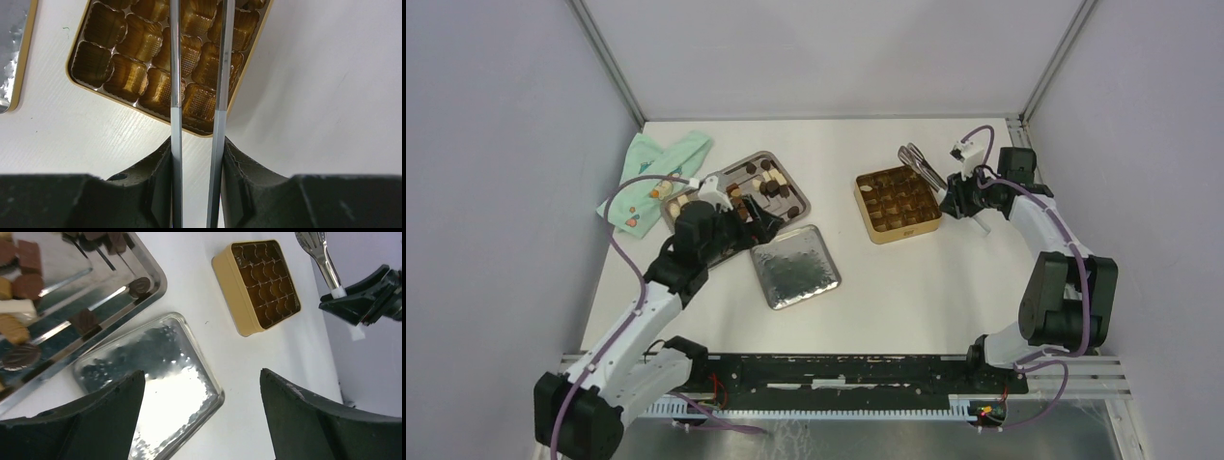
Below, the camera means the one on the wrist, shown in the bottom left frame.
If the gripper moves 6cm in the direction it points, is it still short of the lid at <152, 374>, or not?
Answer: Yes.
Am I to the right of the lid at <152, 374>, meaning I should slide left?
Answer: Yes.
